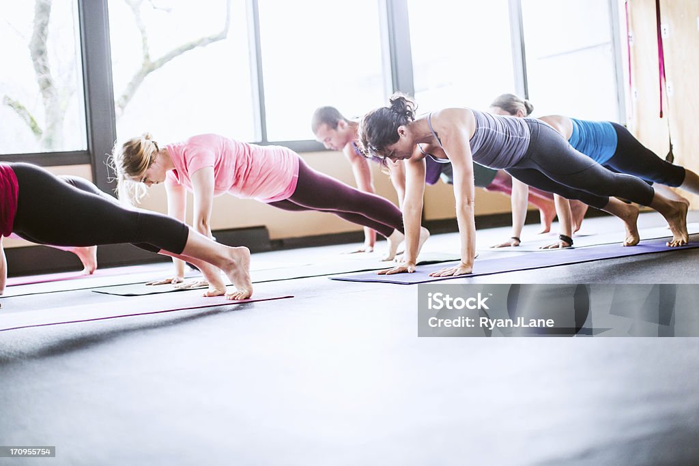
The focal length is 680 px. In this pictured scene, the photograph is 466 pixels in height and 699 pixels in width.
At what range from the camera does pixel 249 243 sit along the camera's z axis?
5.41 meters

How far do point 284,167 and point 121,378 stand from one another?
191 centimetres

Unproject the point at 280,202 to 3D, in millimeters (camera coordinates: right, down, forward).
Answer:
(-349, -153, 3438)

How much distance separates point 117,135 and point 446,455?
4.72 metres

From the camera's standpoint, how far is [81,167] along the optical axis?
4.93 metres

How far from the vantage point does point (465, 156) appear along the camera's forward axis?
8.32 ft

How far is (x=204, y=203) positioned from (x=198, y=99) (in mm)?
3063

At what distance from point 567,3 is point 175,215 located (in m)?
5.40

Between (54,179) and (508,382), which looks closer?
(508,382)

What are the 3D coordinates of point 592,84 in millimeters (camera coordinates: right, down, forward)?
(2500, -1533, 6953)

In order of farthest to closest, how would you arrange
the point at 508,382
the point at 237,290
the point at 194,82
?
the point at 194,82
the point at 237,290
the point at 508,382

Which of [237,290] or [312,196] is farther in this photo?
[312,196]

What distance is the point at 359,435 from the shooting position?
0.97 meters

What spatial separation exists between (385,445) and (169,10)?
17.0ft

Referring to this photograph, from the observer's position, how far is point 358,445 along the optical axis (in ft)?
3.06

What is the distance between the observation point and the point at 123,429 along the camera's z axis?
1.05 m

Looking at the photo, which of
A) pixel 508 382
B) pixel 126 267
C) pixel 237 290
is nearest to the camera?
pixel 508 382

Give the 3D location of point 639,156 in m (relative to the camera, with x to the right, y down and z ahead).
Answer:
(1.40, -0.37, 3.26)

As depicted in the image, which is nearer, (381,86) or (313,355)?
(313,355)

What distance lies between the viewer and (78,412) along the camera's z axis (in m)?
1.15

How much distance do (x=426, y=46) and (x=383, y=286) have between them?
4.37 meters

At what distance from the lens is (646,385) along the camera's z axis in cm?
115

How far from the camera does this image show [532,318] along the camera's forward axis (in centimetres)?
178
